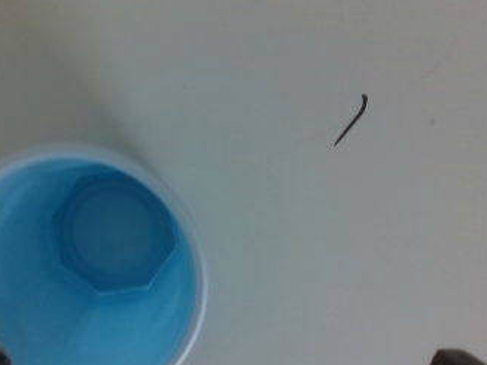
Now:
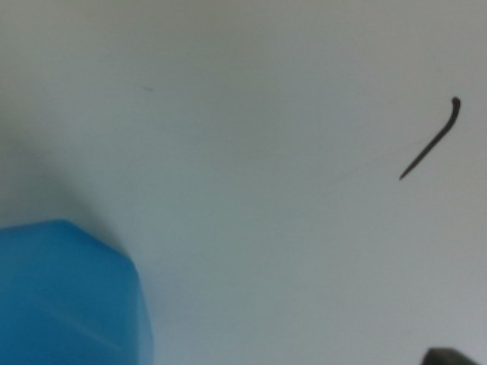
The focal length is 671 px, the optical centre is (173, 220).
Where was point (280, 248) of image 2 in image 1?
[261, 188]
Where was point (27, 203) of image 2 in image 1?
[106, 155]
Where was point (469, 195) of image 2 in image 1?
[377, 156]
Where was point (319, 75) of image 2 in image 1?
[282, 80]
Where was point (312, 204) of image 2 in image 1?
[280, 160]
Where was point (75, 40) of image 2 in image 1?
[141, 57]
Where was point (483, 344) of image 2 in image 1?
[395, 259]
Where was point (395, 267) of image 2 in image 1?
[334, 203]
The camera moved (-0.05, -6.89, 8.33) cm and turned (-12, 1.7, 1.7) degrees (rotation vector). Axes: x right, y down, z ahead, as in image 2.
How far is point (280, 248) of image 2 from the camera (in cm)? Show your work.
Same point in image 1: (261, 188)
Lens distortion: small
Corrected for the turn = (261, 188) rotated by (12, -1.7, -1.7) degrees = (240, 42)
Shift in y = 42 - 248 = -206 px
Pixels from centre = 42 - 220 = -178 px
Depth = (focal length × move down - pixels from centre × move ahead) / shift = (671 × (-6.89) - (-178) × 8.33) / (-206) = (-4623.19 - (-1482.74)) / (-206) = -3140.45 / (-206) = 15.2 cm
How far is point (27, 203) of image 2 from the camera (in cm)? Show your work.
Same point in image 1: (106, 155)
Lens distortion: small
Corrected for the turn = (106, 155) rotated by (12, -1.7, -1.7) degrees = (78, 10)
Shift in y = 10 - 203 = -193 px
Pixels from centre = 10 - 220 = -210 px
Depth = (focal length × move down - pixels from centre × move ahead) / shift = (671 × (-6.89) - (-210) × 8.33) / (-193) = (-4623.19 - (-1749.3)) / (-193) = -2873.89 / (-193) = 14.9 cm
